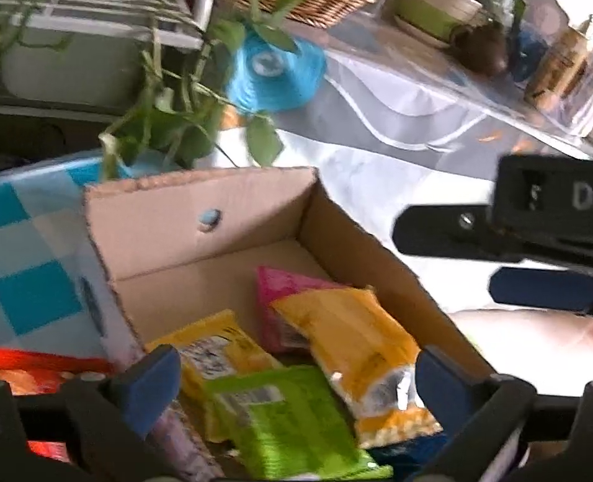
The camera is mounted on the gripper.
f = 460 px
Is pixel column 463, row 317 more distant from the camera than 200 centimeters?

no

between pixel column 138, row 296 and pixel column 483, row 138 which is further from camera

pixel column 483, row 138

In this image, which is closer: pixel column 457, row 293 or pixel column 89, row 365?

pixel column 89, row 365

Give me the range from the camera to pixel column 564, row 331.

approximately 102.4 centimeters

